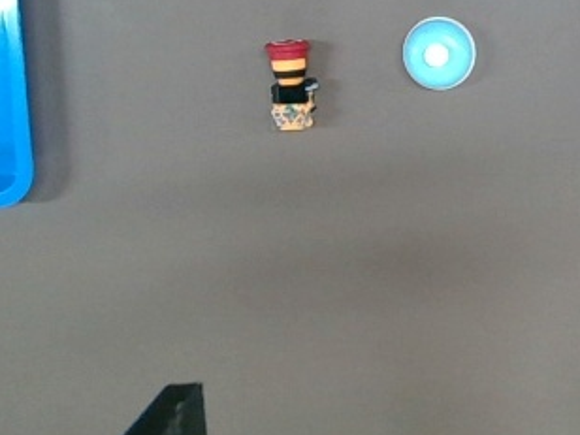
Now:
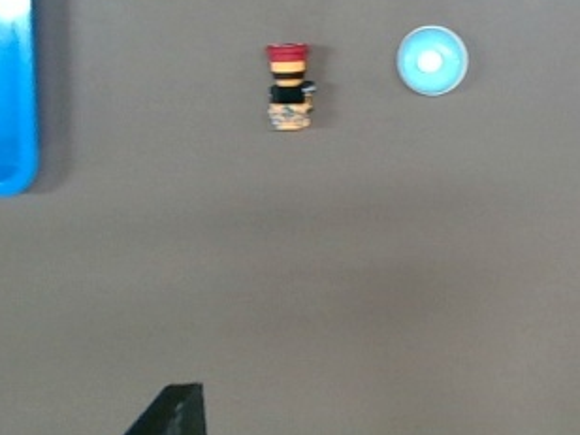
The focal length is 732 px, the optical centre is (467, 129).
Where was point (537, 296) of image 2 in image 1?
[556, 294]
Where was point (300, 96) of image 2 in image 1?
[303, 96]
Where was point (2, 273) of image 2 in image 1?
[6, 285]
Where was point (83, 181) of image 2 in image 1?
[83, 189]
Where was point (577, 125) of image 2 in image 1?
out of view
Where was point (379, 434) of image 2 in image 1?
out of view
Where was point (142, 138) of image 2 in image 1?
[141, 142]
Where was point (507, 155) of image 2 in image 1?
[521, 149]
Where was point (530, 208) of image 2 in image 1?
[546, 203]
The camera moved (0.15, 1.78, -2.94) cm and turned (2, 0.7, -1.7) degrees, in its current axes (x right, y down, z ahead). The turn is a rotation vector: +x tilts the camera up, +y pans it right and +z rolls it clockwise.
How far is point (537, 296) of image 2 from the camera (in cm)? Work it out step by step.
In image 1: (556, 294)
Lens distortion: small
Without the rotation = (556, 294) rotated by (-2, -0.7, 1.7) degrees = (542, 323)
Parallax in y = 323 - 296 = 27 px
Pixels from centre = 323 - 129 = 194 px
Depth = (focal length · move down - pixels from centre · move ahead) / parallax = (732 · 1.78 - 194 · (-2.94)) / 27 = (1302.96 - (-570.36)) / 27 = 1873.32 / 27 = 69.4 cm
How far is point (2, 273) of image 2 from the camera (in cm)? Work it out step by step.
In image 1: (6, 285)
Lens distortion: too large to triangulate
Estimated depth ≈ 72.0 cm
